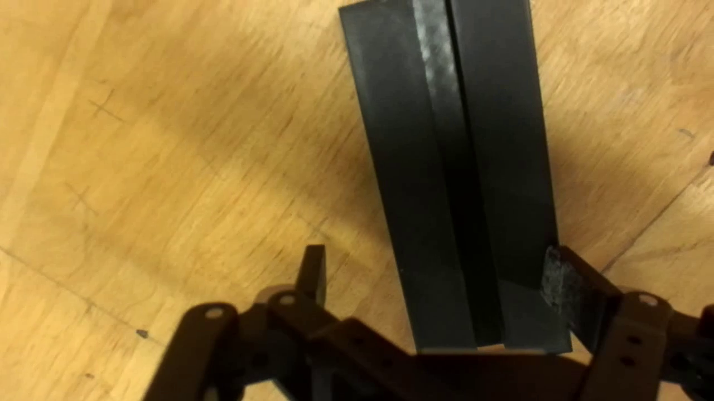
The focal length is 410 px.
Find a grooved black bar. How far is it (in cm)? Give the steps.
Position in the image: (377, 21)
Edges: (378, 183), (443, 169)
Size in pixels = √((443 - 378)² + (183 - 169)²) = 66 px
True size ≈ 2.5 cm
Distance = focal length · true size / size in pixels = 410 · 2.5 / 66 = 15.5 cm
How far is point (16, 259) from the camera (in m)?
0.198
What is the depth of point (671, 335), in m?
0.111
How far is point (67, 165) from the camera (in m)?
0.183
